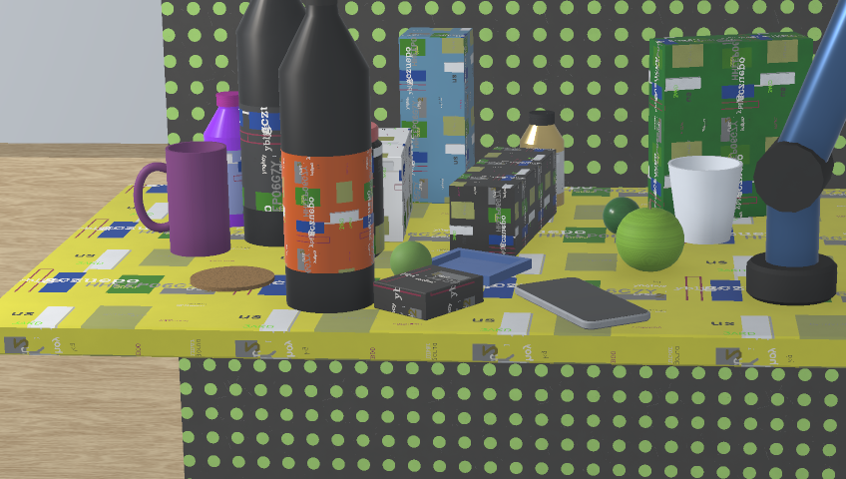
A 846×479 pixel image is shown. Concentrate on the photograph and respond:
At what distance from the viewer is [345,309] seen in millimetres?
2006

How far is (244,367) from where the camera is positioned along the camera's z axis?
9.531ft

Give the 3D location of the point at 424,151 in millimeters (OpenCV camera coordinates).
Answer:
(2, -104, 2437)

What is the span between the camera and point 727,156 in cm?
233.2

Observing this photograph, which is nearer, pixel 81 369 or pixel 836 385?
pixel 836 385

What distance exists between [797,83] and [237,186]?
642 millimetres

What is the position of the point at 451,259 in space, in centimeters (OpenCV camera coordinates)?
(3.0, 2.2, 218.0)

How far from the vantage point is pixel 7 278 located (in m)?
3.739

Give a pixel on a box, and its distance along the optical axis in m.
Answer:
[721,104], 2.316 m

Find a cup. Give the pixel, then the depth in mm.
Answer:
(705,196), 2216 mm

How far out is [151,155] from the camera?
368.0 centimetres

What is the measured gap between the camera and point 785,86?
7.628ft

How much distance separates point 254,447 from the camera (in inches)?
115.47

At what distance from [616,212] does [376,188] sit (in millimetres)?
272

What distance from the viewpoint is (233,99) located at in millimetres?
2335

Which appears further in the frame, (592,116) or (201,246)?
(592,116)

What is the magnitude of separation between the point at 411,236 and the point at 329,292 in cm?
31.5

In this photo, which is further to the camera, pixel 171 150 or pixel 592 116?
pixel 592 116

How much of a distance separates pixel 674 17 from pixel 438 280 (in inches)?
33.26
